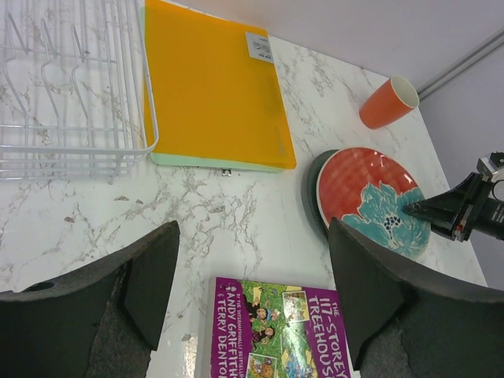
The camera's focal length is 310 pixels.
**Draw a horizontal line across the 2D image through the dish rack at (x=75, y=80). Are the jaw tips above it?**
No

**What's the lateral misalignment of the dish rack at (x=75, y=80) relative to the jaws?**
Left 24.2 cm

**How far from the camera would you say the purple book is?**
38.3 cm

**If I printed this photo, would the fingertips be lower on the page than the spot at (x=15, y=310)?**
No

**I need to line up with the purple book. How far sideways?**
Right 2.6 cm

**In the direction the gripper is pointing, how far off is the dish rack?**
29.7 cm

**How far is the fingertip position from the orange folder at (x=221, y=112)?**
37.2 cm

